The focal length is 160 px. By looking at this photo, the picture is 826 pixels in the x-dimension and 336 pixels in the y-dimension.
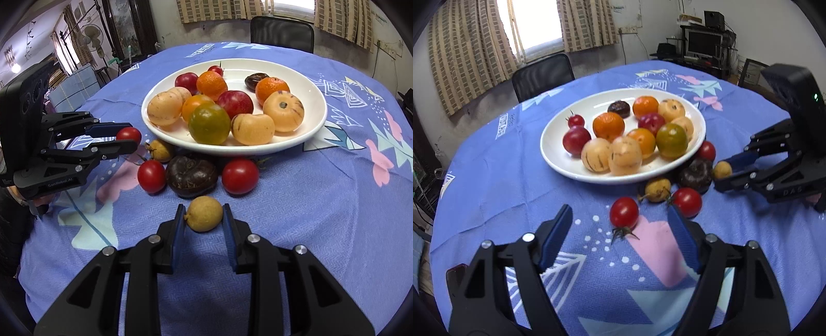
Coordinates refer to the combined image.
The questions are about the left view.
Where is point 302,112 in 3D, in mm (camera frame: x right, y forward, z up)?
(99, 131, 58)

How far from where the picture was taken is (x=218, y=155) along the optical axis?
0.139 m

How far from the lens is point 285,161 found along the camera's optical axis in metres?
0.143

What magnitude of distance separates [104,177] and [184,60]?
38.7cm

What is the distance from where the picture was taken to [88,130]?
145mm

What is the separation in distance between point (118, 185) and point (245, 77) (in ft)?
0.884

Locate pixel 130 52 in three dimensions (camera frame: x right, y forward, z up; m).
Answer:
(-0.794, 1.203, 1.243)

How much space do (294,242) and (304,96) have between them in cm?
19.7

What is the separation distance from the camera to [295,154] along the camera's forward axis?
0.146 meters

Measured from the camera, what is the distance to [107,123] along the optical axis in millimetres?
161

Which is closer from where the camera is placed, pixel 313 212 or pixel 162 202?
pixel 313 212

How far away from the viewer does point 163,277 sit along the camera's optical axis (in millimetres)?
100

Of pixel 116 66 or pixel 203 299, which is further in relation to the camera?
pixel 116 66

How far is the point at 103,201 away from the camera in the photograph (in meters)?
0.154

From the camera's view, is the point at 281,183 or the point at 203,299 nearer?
the point at 203,299

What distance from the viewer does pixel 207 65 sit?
0.265 metres

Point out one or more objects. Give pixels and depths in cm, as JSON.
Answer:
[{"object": "longan", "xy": [203, 213], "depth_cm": 10.7}]

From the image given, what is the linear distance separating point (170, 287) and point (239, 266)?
6.9cm
